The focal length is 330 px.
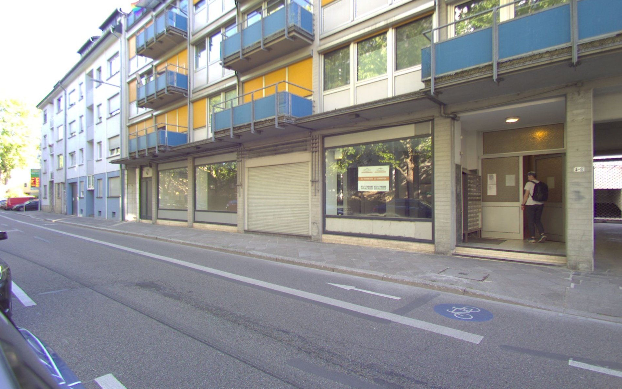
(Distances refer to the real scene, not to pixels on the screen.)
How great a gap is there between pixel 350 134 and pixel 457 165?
317 cm

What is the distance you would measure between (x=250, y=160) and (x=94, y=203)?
19.4 m

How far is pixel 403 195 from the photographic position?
49.2 ft

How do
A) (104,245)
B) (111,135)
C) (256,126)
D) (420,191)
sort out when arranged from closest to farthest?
(256,126) < (104,245) < (420,191) < (111,135)

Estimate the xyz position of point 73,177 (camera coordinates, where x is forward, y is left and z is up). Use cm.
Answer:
(2929, 2160, 151)

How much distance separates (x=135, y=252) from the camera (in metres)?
9.74

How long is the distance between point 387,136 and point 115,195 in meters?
20.9

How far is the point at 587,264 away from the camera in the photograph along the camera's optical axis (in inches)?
243

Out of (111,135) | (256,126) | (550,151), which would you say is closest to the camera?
(550,151)

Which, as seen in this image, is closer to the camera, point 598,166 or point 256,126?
point 598,166

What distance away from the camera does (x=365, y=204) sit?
2047cm

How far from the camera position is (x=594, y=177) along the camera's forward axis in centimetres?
615

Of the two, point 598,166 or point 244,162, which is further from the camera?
point 244,162

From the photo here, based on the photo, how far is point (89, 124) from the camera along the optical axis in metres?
27.2

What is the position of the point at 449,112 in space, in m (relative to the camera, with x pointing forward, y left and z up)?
(7.79, -3.29, 1.89)

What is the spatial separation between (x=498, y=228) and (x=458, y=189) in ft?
7.78

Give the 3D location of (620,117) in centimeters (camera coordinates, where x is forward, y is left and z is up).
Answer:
(640, -601, 146)

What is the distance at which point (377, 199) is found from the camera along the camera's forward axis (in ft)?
66.9

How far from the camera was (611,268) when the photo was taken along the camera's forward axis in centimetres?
617

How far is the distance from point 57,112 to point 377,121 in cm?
3818

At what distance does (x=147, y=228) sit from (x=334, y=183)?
11.1m

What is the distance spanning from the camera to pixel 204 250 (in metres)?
10.2

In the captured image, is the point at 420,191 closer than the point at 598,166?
No
